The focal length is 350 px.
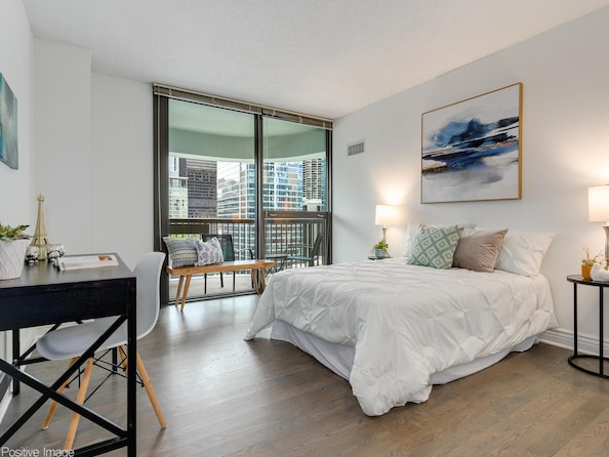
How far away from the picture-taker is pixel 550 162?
9.76 ft

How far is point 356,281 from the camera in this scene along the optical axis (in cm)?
257

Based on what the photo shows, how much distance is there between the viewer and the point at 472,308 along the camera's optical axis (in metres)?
2.32

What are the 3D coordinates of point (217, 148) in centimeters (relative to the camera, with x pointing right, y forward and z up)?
(-119, 476, 111)

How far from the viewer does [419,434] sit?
5.53 ft

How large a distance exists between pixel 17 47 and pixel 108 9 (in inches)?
27.6

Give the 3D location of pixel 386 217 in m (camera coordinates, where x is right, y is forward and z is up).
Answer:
(1.03, 4.36, 0.14)

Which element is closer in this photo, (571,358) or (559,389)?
(559,389)

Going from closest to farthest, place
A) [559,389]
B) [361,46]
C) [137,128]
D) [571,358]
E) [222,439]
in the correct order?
[222,439]
[559,389]
[571,358]
[361,46]
[137,128]

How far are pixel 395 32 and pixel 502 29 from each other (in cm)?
90

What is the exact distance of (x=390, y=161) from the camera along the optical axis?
4.55m

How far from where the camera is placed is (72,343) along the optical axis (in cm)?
157

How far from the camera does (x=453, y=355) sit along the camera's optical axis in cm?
218

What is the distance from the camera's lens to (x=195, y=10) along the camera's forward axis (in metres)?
2.67

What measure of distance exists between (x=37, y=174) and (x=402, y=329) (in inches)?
135

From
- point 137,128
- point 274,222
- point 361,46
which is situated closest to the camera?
point 361,46

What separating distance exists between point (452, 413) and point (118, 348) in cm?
206

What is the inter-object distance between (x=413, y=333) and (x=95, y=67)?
13.3ft

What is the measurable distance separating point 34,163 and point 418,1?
354cm

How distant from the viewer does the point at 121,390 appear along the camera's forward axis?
2.11 meters

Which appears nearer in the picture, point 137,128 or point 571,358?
point 571,358

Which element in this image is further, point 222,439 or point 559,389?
point 559,389

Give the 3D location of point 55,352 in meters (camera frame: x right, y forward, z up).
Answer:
(-1.08, 1.50, -0.54)
